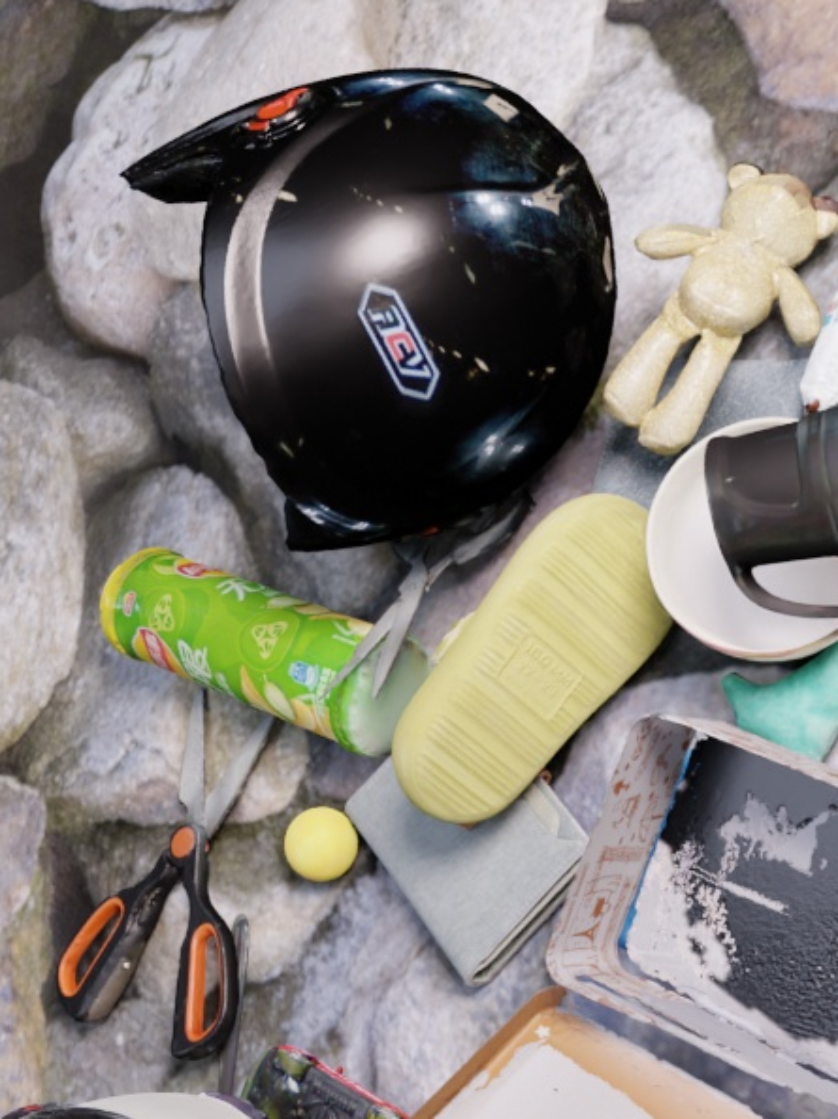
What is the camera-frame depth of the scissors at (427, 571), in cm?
93.0
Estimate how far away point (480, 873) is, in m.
0.885
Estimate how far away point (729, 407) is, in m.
0.887
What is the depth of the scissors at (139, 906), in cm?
101.3
